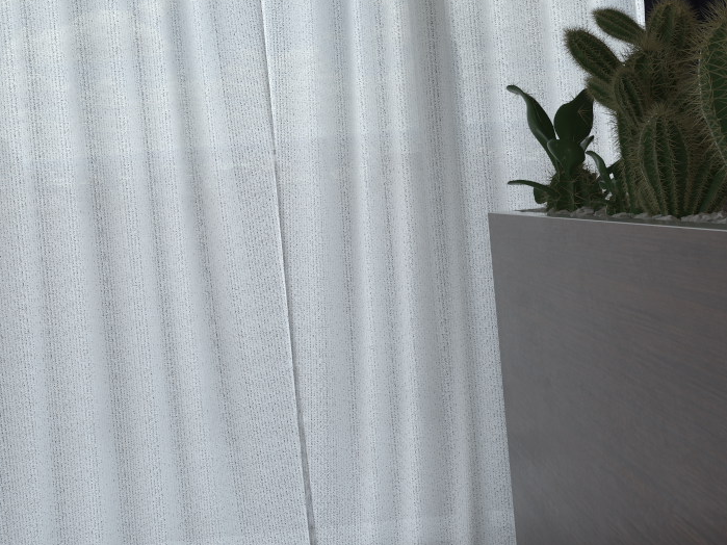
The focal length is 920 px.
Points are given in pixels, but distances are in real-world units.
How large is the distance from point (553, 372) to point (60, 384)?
1412 mm

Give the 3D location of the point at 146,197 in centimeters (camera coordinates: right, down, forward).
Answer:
(-53, -18, 222)

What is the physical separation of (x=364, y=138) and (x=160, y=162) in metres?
0.51

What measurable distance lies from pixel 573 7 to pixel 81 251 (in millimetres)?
1366

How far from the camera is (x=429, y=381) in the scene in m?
2.33

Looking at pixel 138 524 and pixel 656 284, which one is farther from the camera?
pixel 138 524

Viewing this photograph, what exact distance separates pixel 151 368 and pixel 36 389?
29 cm

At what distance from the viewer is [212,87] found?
2.24 metres

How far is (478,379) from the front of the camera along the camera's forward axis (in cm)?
235

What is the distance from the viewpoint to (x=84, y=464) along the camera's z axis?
230 cm

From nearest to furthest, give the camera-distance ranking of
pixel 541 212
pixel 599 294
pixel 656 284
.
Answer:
1. pixel 656 284
2. pixel 599 294
3. pixel 541 212

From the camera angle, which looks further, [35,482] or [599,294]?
[35,482]

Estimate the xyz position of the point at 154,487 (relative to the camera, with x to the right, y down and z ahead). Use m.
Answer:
(-0.52, 0.54, 2.31)

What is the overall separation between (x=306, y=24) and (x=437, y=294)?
0.75 metres

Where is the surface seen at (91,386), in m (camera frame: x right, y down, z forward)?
(-0.68, 0.29, 2.29)

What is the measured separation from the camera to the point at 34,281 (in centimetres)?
223

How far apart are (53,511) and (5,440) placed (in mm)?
210

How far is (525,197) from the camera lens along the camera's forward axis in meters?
2.32

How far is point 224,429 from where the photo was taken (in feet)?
7.41

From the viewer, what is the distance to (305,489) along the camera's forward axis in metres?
2.32

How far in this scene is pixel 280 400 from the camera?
90.4 inches

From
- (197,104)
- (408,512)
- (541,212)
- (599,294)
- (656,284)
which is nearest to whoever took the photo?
(656,284)

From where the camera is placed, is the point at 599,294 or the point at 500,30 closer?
the point at 599,294
